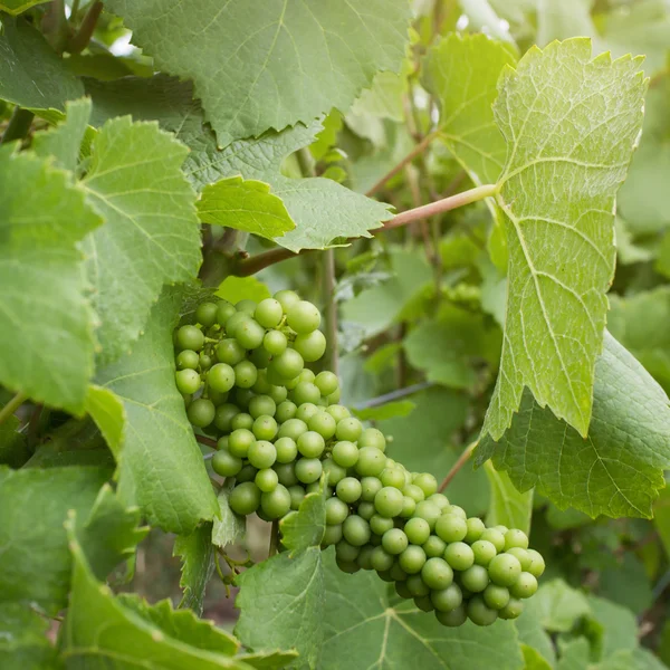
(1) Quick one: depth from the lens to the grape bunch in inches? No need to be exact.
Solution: The grape bunch sits about 12 inches away.
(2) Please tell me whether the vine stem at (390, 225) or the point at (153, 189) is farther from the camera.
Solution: That's the vine stem at (390, 225).
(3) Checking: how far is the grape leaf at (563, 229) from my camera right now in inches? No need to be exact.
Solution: Around 13 inches.
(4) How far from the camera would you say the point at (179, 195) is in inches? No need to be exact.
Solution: 11 inches.
